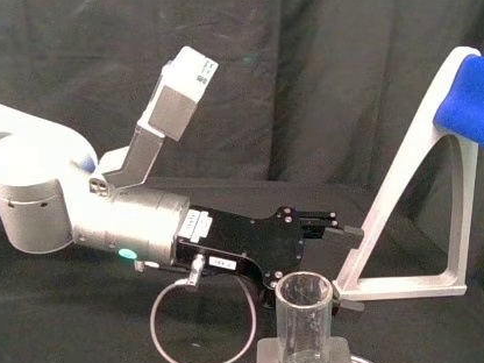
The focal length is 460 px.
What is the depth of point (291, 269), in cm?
34.9
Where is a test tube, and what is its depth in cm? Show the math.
Position in the image: (304, 292)
Endpoints: (279, 358), (329, 358)
Apparent size = 329 − 279 = 50 px
True size ≈ 1.5 cm
Distance from the camera = focal length × true size ÷ apparent size = 460 × 1.5 ÷ 50 = 13.8 cm
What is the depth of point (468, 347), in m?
0.467
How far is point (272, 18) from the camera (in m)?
0.726
